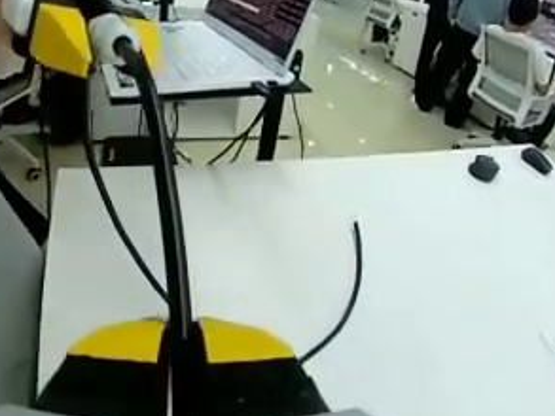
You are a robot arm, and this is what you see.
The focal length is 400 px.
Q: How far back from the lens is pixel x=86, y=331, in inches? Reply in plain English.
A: Maybe 13.3 in.
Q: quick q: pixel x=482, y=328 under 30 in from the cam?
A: yes
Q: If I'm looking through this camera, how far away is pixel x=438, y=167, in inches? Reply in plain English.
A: Roughly 30.2 in from the viewpoint.
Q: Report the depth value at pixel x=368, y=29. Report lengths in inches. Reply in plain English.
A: I'd estimate 181.4 in.
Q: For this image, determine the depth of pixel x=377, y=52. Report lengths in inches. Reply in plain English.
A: Approximately 177.0 in.
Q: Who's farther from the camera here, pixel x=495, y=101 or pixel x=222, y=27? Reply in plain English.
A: Pixel x=495, y=101.
